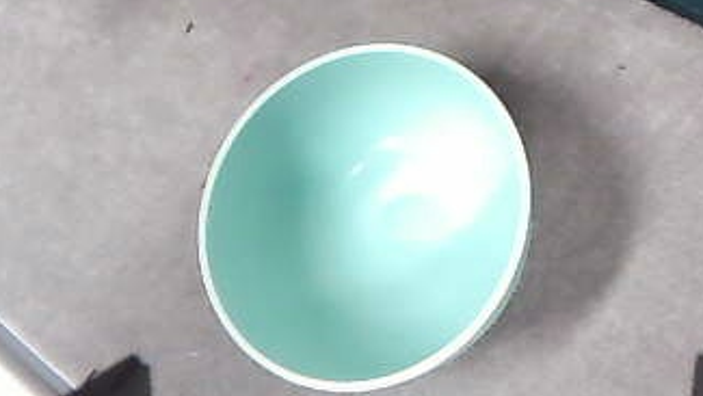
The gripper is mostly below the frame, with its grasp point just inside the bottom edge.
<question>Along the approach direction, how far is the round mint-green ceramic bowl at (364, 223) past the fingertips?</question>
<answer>0.243 meters</answer>
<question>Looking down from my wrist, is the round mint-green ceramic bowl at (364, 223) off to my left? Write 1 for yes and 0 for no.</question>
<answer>1</answer>
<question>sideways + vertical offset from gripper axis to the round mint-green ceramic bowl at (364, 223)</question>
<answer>left: 0.023 meters, down: 0.094 meters</answer>
